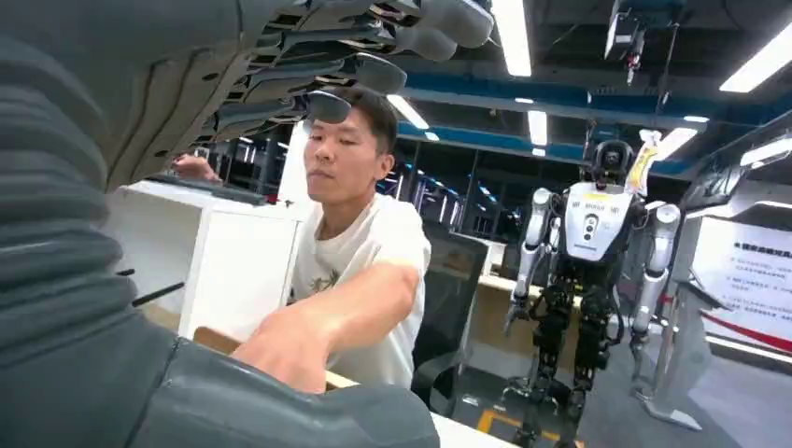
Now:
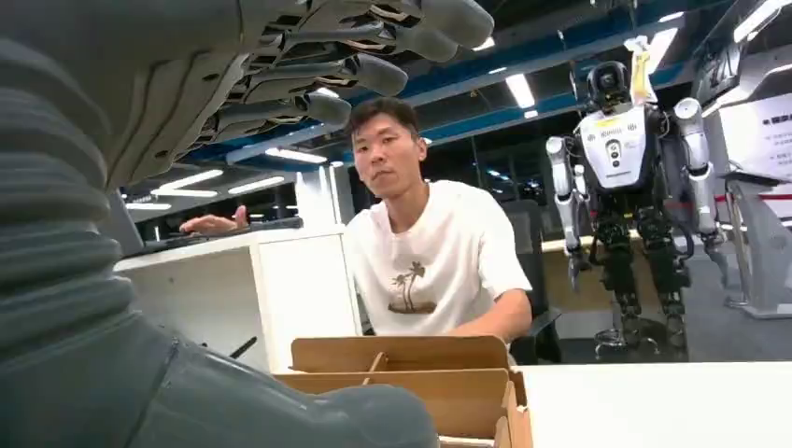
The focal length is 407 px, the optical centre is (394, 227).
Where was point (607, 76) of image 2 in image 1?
[614, 153]
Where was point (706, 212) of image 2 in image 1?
[645, 312]
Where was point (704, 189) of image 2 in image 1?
[652, 291]
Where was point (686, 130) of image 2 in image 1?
[659, 232]
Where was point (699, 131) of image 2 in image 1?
[669, 237]
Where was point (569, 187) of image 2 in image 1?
[539, 239]
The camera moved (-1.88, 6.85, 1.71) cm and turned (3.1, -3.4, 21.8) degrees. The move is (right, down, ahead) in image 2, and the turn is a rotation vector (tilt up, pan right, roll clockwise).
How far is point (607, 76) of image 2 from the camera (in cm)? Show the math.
Same point in image 1: (614, 153)
Lens distortion: small
Without the rotation = (614, 153) rotated by (-3.1, 3.4, -21.8) degrees = (602, 91)
Shift in y = 91 − 76 = 15 px
Pixels from centre = 91 − 227 = -136 px
Depth = (focal length × move down − pixels from centre × move ahead) ÷ shift = (407 × 6.85 − (-136) × 1.71) ÷ 15 = (2787.95 − (-232.56)) ÷ 15 = 3020.51 ÷ 15 = 201.4 cm
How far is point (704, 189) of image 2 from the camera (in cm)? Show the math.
Same point in image 1: (652, 291)
Lens distortion: small
Without the rotation = (652, 291) rotated by (-3.1, 3.4, -21.8) degrees = (698, 206)
Shift in y = 206 − 189 = 17 px
Pixels from centre = 206 − 227 = -21 px
Depth = (focal length × move down − pixels from centre × move ahead) ÷ shift = (407 × 6.85 − (-21) × 1.71) ÷ 17 = (2787.95 − (-35.91)) ÷ 17 = 2823.86 ÷ 17 = 166.1 cm
